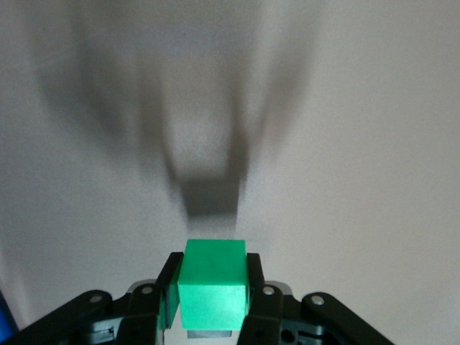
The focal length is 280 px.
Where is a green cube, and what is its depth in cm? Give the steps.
Pixel: (213, 283)
Edge pixels: (213, 240), (213, 330)
Size in pixels = 330 - 240 = 90 px
Real size ≈ 4.5 cm
Distance from the camera = focal length × real size / size in pixels = 280 × 4.5 / 90 = 14.0 cm
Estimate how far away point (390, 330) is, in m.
0.287
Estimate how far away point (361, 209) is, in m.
0.198
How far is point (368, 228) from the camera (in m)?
0.208
